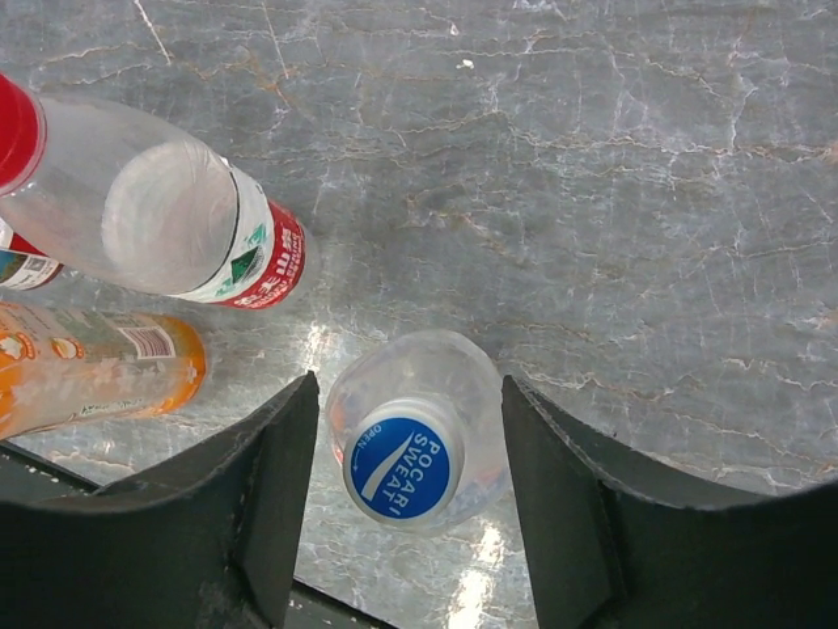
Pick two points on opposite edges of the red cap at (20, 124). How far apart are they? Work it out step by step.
True span ≈ 2.3 cm
Edge pixels: (20, 89), (20, 182)
Apparent span = 182 − 89 = 93 px
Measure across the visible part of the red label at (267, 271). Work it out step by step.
True span ≈ 5.4 cm
Edge pixels: (250, 308), (294, 219)
Apparent span = √((294 − 250)² + (308 − 219)²) = 99 px
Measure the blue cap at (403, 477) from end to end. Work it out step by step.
True span ≈ 3.0 cm
Edge pixels: (403, 399), (403, 526)
Apparent span = 526 − 399 = 127 px
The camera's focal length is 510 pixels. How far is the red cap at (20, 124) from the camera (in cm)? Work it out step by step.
Depth = focal length × true span / apparent span = 510 × 2.3 / 93 = 12.6 cm
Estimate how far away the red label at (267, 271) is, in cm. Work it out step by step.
Depth = focal length × true span / apparent span = 510 × 5.4 / 99 = 27.8 cm
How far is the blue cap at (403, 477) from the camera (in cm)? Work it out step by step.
Depth = focal length × true span / apparent span = 510 × 3.0 / 127 = 12.0 cm
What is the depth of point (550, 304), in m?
0.315
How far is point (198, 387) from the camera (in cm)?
33.1
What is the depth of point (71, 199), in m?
0.149
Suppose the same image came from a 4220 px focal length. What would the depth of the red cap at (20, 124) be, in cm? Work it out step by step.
Depth = focal length × true span / apparent span = 4220 × 2.3 / 93 = 104.4 cm
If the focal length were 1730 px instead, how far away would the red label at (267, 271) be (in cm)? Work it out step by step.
Depth = focal length × true span / apparent span = 1730 × 5.4 / 99 = 94.4 cm
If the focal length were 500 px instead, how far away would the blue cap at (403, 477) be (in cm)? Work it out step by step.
Depth = focal length × true span / apparent span = 500 × 3.0 / 127 = 11.8 cm
